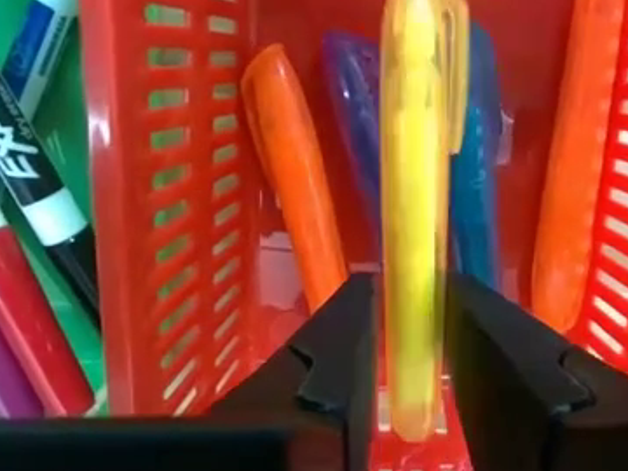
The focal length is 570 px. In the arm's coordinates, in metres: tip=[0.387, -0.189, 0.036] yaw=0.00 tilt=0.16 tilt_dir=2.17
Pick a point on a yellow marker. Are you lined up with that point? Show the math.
Yellow marker: pixel (410, 213)
Spot straight below the gripper: (417, 296)
Offset right in the image ≈ -0.002 m
Offset up in the image ≈ 0.018 m
Image right, in the arm's axes = (cos(yaw), sin(yaw)) = (cos(0.00), sin(0.00)) = (1.000, 0.000)
Image up, in the arm's axes = (-sin(yaw), cos(yaw)) = (0.000, 1.000)
Move = offset right × image right + offset up × image up = -0.002 × (1.000, 0.000) + 0.018 × (0.000, 1.000) = (-0.002, 0.018) m
Goal = tip + move = (0.387, -0.189) + (-0.002, 0.018) = (0.385, -0.171) m
Length of the move = √((-0.002)² + 0.018²) = 0.018 m
Lined up (within 0.02 m)? 0.018 < 0.02, so yes
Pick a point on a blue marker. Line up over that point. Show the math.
Blue marker: pixel (54, 6)
Spot straight below the gripper: (417, 296)
Offset right in the image ≈ -0.084 m
Offset up in the image ≈ 0.056 m
Image right, in the arm's axes = (cos(yaw), sin(yaw)) = (cos(0.00), sin(0.00)) = (1.000, 0.000)
Image up, in the arm's axes = (-sin(yaw), cos(yaw)) = (0.000, 1.000)
Move = offset right × image right + offset up × image up = -0.084 × (1.000, 0.000) + 0.056 × (0.000, 1.000) = (-0.084, 0.056) m
Goal = tip + move = (0.387, -0.189) + (-0.084, 0.056) = (0.303, -0.133) m
Length of the move = √((-0.084)² + 0.056²) = 0.101 m
Lined up to begin with (within 0.02 m)? 0.101 ≥ 0.02, so no
